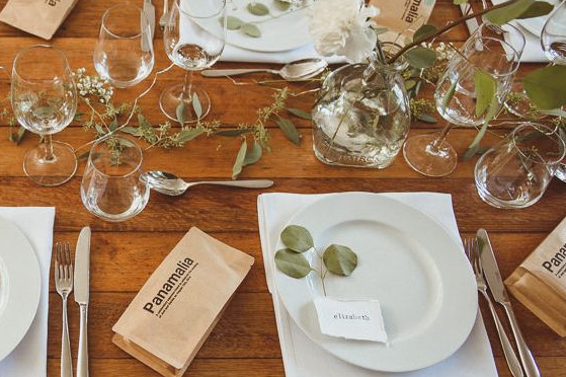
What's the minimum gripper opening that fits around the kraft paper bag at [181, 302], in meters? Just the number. 0.10
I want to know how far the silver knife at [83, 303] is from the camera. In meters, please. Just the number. 1.39
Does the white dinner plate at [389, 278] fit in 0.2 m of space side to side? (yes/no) no
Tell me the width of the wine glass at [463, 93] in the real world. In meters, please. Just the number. 0.08
